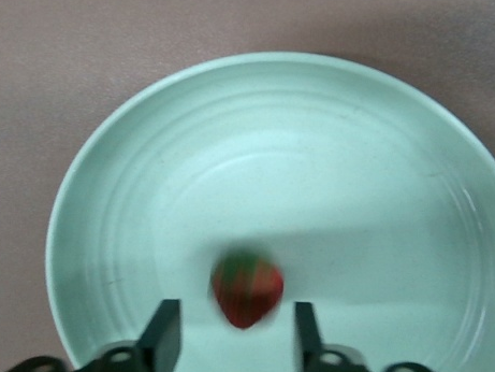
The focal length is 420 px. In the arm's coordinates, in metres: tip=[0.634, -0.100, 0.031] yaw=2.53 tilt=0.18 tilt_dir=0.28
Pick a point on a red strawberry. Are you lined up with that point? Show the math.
Red strawberry: at (245, 280)
Going straight down, the gripper lands at: (242, 318)
Error right in the picture ≈ 0.000 m
Error up in the picture ≈ 0.014 m
Picture right, in the arm's axes = (cos(yaw), sin(yaw)) = (cos(2.53), sin(2.53)) = (-0.819, 0.574)
Picture up, in the arm's axes = (-sin(yaw), cos(yaw)) = (-0.574, -0.819)
Move = error right × picture right + error up × picture up = 0.000 × (-0.819, 0.574) + 0.014 × (-0.574, -0.819) = (-0.008, -0.011) m
New position = tip + move = (0.634, -0.100) + (-0.008, -0.011) = (0.626, -0.111) m
Length of the move = √((-0.008)² + (-0.011)²) = 0.014 m
Lined up (within 0.02 m)? 0.014 < 0.02, so yes
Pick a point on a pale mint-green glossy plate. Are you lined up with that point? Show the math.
Pale mint-green glossy plate: at (315, 158)
Going straight down, the gripper lands at: (242, 318)
Error right in the picture ≈ 0.030 m
Error up in the picture ≈ 0.067 m
Picture right, in the arm's axes = (cos(yaw), sin(yaw)) = (cos(2.53), sin(2.53)) = (-0.819, 0.574)
Picture up, in the arm's axes = (-sin(yaw), cos(yaw)) = (-0.574, -0.819)
Move = error right × picture right + error up × picture up = 0.030 × (-0.819, 0.574) + 0.067 × (-0.574, -0.819) = (-0.063, -0.038) m
New position = tip + move = (0.634, -0.100) + (-0.063, -0.038) = (0.571, -0.138) m
Length of the move = √((-0.063)² + (-0.038)²) = 0.074 m
Lined up (within 0.02 m)? 0.074 ≥ 0.02, so no
